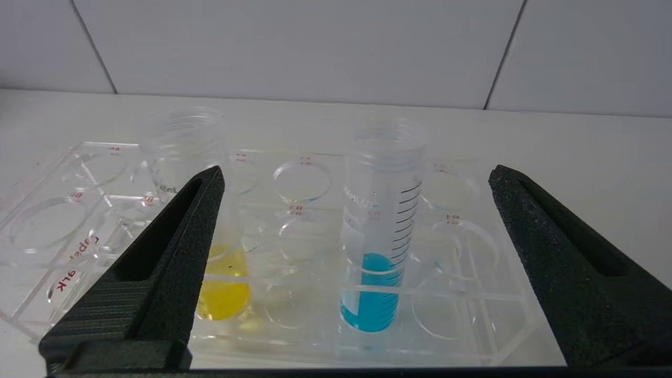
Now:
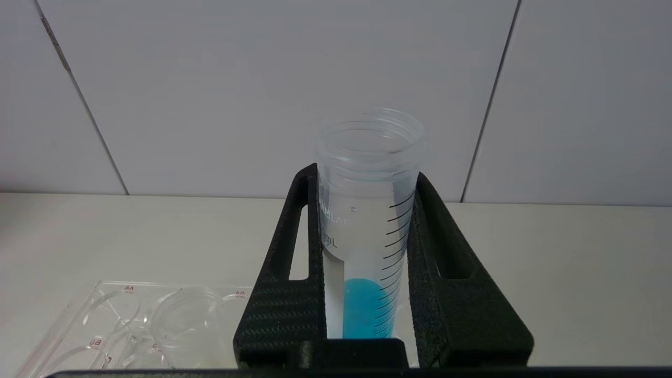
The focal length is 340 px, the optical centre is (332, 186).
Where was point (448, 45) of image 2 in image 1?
out of view
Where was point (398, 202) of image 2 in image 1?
moved
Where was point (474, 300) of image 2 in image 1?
on the gripper
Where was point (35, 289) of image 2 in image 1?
[9, 144]
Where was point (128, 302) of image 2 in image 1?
[112, 164]
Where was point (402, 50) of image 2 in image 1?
out of view
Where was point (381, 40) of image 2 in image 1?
out of view
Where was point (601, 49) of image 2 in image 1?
out of view
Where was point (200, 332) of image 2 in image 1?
hidden
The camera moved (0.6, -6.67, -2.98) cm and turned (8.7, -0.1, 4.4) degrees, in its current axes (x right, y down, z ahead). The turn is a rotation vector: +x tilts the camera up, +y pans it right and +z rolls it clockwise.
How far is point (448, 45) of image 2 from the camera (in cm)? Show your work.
Match in image 1: out of view, so can't triangulate
Depth ≈ 29.5 cm
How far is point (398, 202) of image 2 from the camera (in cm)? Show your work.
Match in image 1: it moved, so can't triangulate
Depth ≈ 10.3 cm
